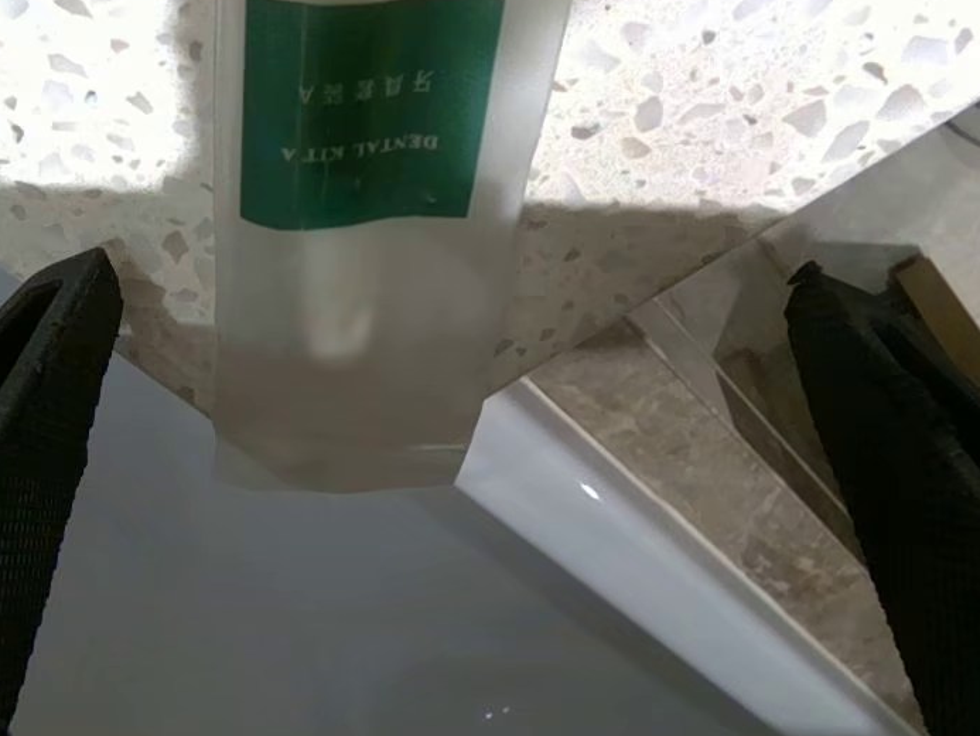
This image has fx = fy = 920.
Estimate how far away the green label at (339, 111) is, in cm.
10.7
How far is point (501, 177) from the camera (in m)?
0.115
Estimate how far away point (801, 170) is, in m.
0.116
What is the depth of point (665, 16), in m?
0.103
